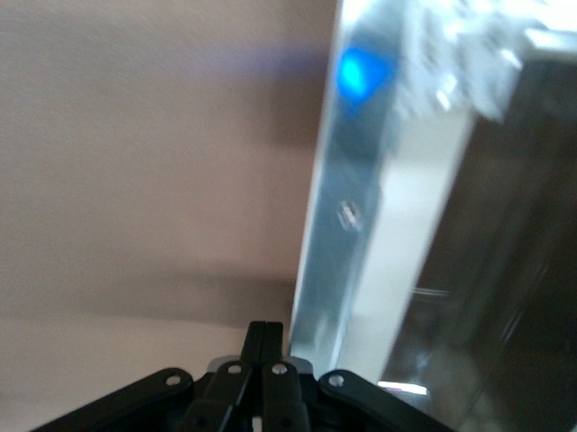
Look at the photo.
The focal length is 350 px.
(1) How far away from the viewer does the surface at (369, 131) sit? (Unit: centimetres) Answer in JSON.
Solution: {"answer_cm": 9.7}
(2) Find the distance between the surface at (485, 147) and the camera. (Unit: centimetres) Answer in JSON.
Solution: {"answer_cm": 13.1}
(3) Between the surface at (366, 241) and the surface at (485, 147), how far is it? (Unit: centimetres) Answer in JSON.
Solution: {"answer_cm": 6.3}
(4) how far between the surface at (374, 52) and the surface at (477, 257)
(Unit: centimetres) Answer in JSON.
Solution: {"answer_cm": 10.8}
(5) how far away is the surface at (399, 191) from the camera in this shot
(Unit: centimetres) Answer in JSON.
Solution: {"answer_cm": 10.3}
